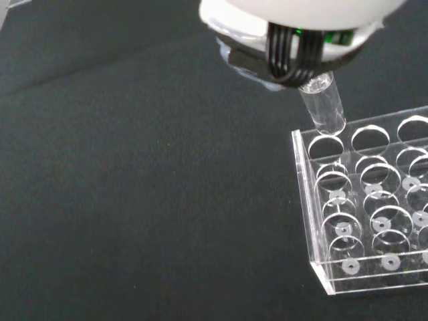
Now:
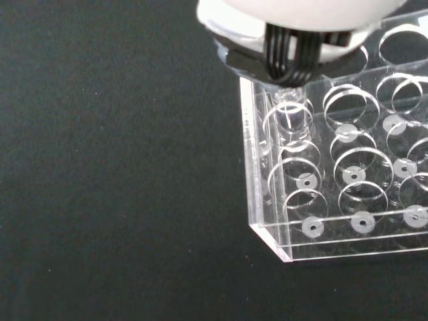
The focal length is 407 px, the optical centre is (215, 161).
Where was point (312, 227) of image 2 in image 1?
[350, 266]
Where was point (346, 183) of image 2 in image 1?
[376, 231]
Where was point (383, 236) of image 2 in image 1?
[407, 271]
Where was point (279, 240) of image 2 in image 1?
[327, 275]
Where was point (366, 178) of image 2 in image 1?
[391, 227]
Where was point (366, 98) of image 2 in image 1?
[390, 163]
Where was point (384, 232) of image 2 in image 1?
[408, 269]
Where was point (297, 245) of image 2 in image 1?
[340, 280]
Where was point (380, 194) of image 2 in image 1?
[404, 239]
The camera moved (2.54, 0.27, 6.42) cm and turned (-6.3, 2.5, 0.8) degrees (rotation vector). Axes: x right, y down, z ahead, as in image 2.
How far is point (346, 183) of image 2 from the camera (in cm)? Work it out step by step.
Match in image 1: (376, 231)
Lens distortion: small
Without the rotation = (376, 231) rotated by (6.3, -2.5, -0.8) degrees = (355, 183)
Disparity in x = 355 - 346 = 9 px, too small to triangulate
Depth ≈ 21.3 cm
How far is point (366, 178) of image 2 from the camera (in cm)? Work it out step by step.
Match in image 1: (391, 227)
Lens distortion: small
Without the rotation = (391, 227) rotated by (6.3, -2.5, -0.8) degrees = (369, 179)
Disparity in x = 369 - 366 = 3 px, too small to triangulate
Depth ≈ 21.1 cm
